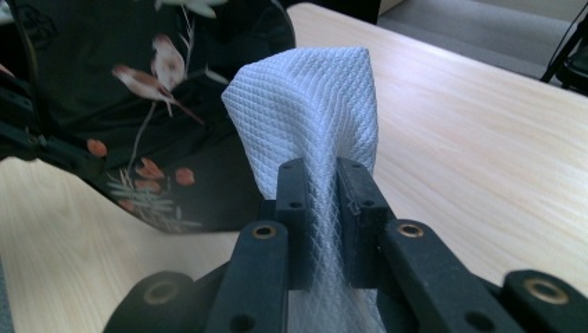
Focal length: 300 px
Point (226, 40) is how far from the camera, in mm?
179 mm
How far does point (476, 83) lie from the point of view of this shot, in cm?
39.2 cm
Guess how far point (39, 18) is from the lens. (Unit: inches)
6.8 in
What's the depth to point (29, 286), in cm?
29.2 cm
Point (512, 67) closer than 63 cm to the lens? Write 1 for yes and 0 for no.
0
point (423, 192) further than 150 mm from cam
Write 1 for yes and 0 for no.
1
